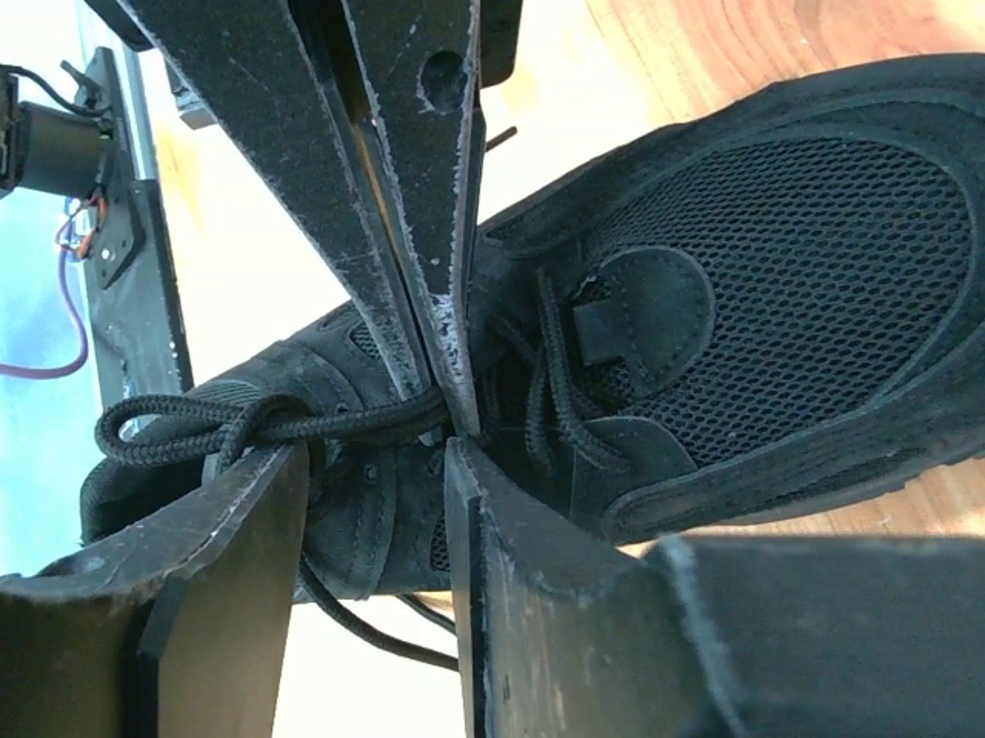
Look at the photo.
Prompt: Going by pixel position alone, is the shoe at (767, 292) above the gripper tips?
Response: yes

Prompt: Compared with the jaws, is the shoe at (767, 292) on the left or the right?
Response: right

